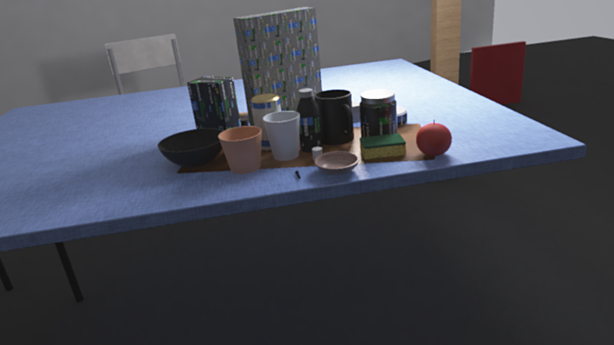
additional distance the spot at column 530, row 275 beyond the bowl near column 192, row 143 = 63.3 centimetres
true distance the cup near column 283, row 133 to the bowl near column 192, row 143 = 25.8 centimetres
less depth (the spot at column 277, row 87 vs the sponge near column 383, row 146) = the sponge near column 383, row 146
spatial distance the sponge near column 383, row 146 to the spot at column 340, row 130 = 13.1 centimetres
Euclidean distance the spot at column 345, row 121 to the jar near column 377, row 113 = 8.7 centimetres
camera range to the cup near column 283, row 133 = 95.9 centimetres
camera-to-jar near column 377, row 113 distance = 97.8 centimetres
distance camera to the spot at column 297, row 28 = 107.4 centimetres
